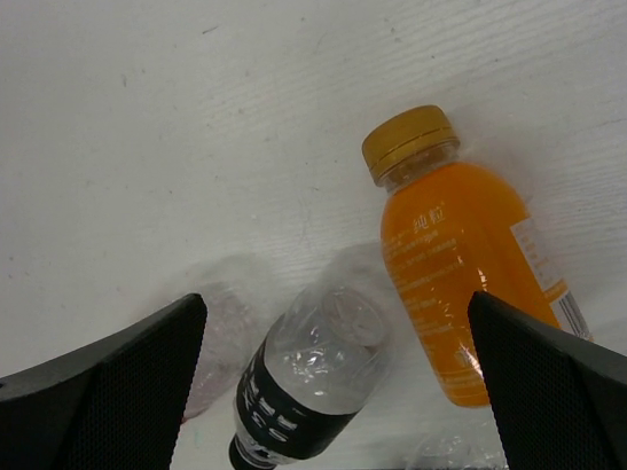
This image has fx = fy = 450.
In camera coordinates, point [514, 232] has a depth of 16 centimetres.
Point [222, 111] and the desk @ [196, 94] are 2 centimetres apart.
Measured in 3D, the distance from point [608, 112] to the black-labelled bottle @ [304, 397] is 18 centimetres.
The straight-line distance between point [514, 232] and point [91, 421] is 15 centimetres.
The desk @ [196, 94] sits 25 centimetres from the camera.
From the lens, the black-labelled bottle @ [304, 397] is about 20 centimetres away.
